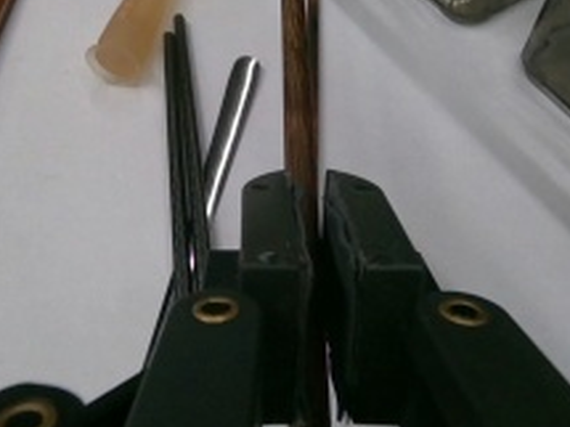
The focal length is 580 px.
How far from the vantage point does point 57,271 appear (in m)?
0.170

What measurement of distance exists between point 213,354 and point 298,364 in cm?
1.7

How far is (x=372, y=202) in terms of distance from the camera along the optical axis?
9.0cm

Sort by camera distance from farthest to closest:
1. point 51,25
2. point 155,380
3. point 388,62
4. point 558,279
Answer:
point 51,25
point 388,62
point 558,279
point 155,380

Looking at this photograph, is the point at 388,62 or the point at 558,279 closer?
the point at 558,279

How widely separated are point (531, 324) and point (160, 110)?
0.134 meters

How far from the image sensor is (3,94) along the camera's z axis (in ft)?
0.682

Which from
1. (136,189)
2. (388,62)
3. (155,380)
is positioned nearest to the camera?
(155,380)

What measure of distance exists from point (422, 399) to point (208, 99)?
152 millimetres

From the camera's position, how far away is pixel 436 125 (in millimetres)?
190

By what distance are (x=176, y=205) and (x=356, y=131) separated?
0.209 feet

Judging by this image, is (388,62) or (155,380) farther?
(388,62)

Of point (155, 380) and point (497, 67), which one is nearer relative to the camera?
point (155, 380)

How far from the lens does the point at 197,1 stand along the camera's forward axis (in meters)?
0.227

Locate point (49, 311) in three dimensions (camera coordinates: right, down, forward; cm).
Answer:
(-6.8, 2.8, 16.4)

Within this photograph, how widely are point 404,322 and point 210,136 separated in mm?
131

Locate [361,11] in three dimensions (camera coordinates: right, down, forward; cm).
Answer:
(2.9, -7.7, 21.9)

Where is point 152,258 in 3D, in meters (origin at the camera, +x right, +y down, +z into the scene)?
(-0.040, 0.013, 0.171)

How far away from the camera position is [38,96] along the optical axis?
8.10 inches

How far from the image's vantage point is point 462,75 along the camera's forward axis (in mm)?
201

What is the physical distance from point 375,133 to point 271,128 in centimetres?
3.4

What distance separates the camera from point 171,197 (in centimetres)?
17.9

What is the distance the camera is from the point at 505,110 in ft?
0.631
